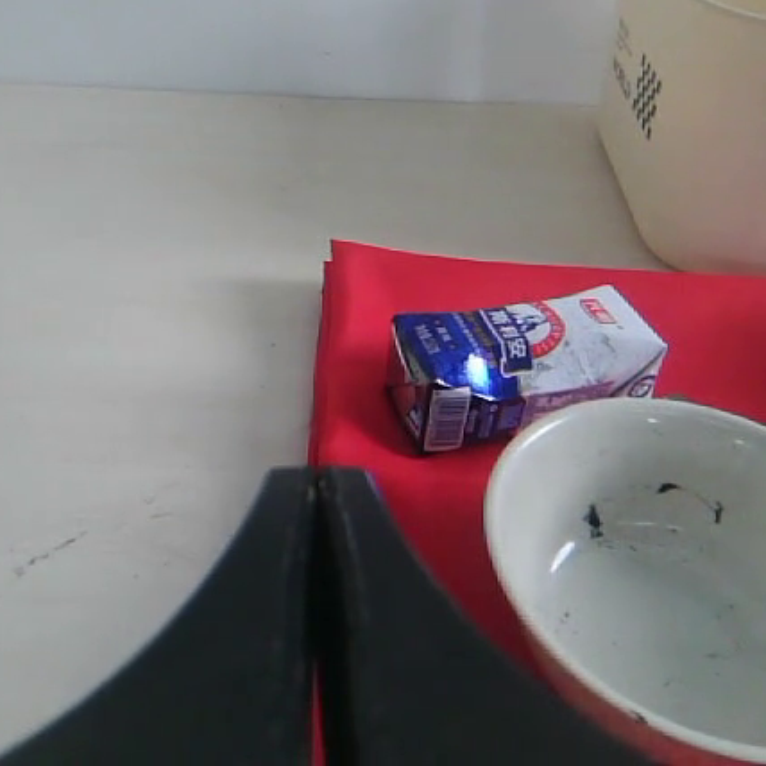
Euclidean distance, fingertips → the bowl at 697,589? Don't use digits. Answer: two hundred thirty-five millimetres
